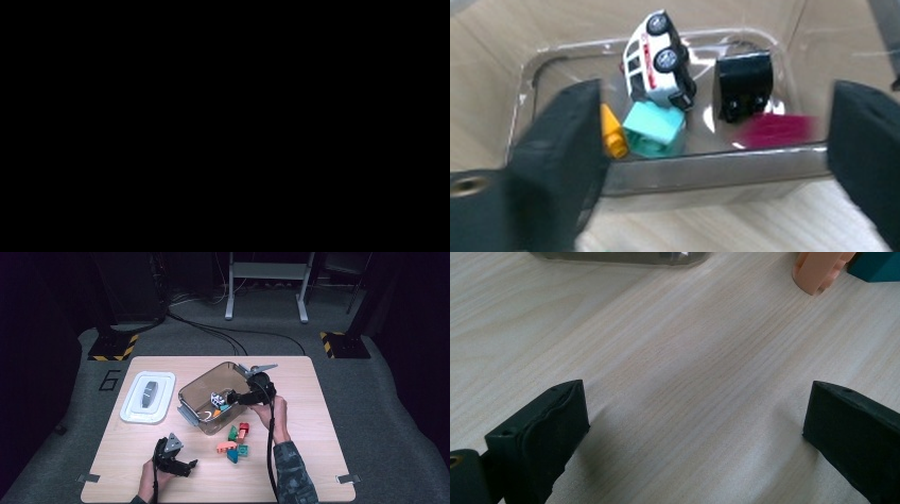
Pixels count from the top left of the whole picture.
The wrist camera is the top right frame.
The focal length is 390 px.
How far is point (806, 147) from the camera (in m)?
0.116
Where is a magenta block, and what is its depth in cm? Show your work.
Pixel: (775, 131)
Endpoints: (740, 131), (811, 131)
Span in the image = 811 − 740 = 71 px
True span ≈ 4.4 cm
Depth = focal length × true span ÷ span in the image = 390 × 4.4 ÷ 71 = 24.2 cm
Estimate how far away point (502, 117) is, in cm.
27.4
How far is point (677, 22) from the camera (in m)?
0.291
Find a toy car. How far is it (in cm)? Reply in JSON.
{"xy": [661, 57], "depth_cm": 23.2}
